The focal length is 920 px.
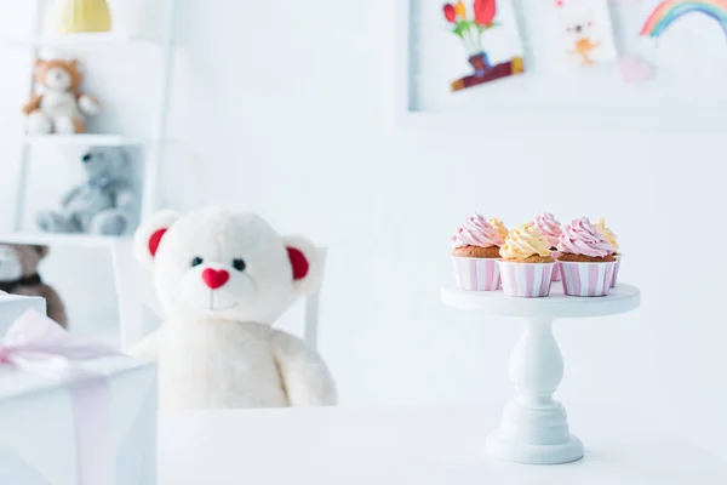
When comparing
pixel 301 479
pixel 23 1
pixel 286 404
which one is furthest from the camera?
pixel 23 1

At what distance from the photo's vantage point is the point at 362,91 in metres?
2.21

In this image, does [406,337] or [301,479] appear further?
[406,337]

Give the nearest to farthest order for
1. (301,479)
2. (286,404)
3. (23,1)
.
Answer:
(301,479)
(286,404)
(23,1)

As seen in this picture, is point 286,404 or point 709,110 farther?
point 709,110

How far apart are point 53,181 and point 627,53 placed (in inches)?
58.6

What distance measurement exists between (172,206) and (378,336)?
0.61 m

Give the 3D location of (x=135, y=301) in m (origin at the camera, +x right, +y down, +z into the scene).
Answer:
(-0.50, 0.13, 2.04)

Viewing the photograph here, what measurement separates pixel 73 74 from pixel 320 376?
1245 mm

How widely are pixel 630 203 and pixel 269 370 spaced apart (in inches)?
39.7

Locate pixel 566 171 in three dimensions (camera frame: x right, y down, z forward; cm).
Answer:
(47, -16, 214)

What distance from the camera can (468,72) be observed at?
2.13 metres

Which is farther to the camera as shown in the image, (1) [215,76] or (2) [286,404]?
(1) [215,76]

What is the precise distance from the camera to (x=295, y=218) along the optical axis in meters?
2.26

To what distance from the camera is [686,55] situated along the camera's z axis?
2.08 m

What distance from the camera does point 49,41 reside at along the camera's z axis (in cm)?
228

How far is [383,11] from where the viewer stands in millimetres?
2182

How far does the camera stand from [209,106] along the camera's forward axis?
90.4 inches

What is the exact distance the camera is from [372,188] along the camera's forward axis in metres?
2.22

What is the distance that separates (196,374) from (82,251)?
1050 millimetres

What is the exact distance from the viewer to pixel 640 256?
83.8 inches

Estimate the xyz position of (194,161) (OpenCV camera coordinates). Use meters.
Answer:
(-0.42, -0.20, 2.31)

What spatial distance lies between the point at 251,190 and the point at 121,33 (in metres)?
0.51
